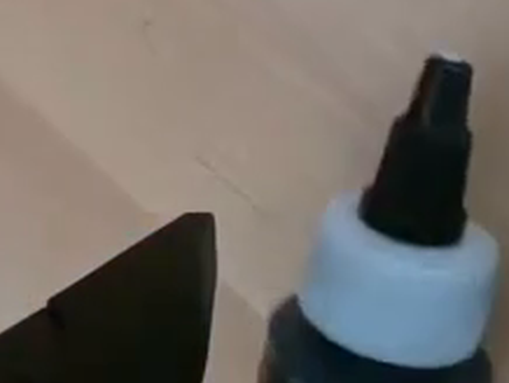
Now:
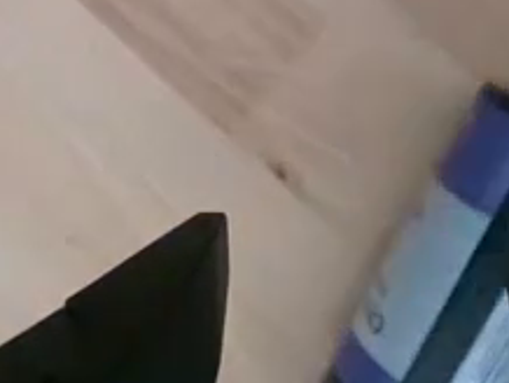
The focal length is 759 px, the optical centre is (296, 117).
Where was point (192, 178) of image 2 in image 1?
out of view
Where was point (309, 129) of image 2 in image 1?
out of view
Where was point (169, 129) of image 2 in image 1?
out of view
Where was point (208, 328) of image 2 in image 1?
on the gripper
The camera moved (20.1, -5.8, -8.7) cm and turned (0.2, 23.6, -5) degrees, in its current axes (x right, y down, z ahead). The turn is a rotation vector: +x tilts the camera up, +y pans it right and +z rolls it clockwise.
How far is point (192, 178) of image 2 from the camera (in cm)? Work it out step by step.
Match in image 1: out of view, so can't triangulate
Depth by eye ≈ 18.5 cm
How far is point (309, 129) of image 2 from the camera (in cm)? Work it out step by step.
Match in image 1: out of view, so can't triangulate
Depth by eye ≈ 18.1 cm
